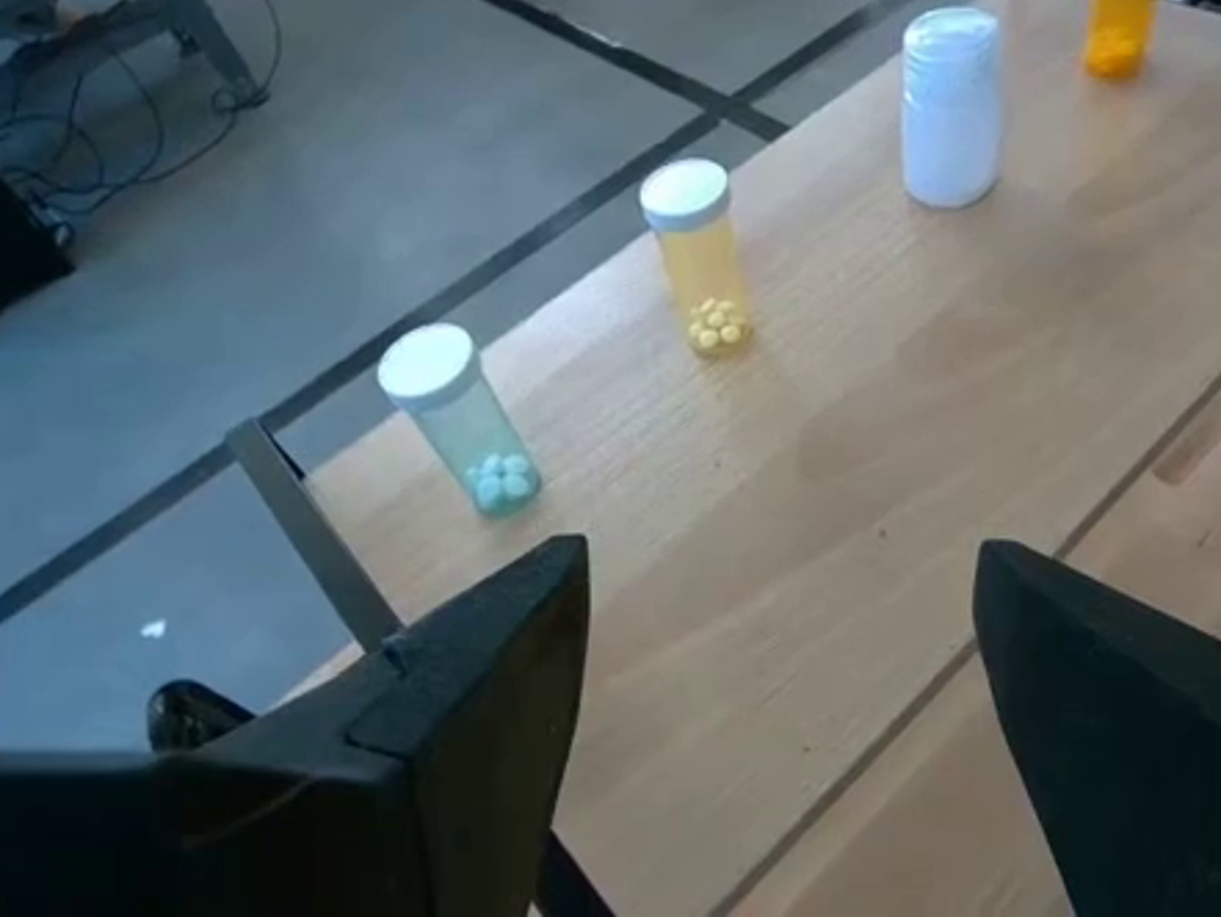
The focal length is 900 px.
Operator: Of the cap at (686, 194) and the white bottle at (954, 34), which is smaller once you account for perspective?
Robot: cap
Operator: Horizontal direction for moving the cap at (686, 194) to the white bottle at (954, 34)? (left/right)
Robot: right
Operator: Hey, in this wrist-cam shot, is the cap at (686, 194) down or up from the small pale medicine bottle at (432, 379)?
Robot: up
